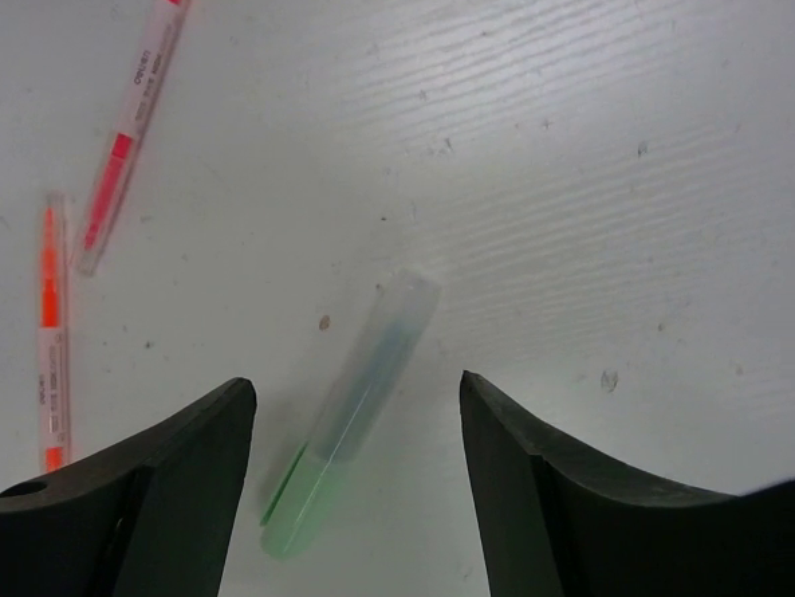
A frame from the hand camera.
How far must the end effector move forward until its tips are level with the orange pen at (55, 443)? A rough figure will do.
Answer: 2 centimetres.
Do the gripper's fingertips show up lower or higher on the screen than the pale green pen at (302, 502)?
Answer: Higher.
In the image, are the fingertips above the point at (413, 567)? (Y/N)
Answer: Y.
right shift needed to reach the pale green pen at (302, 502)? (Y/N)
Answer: N.
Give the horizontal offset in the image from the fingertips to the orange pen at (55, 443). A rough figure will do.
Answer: 13 centimetres to the left.
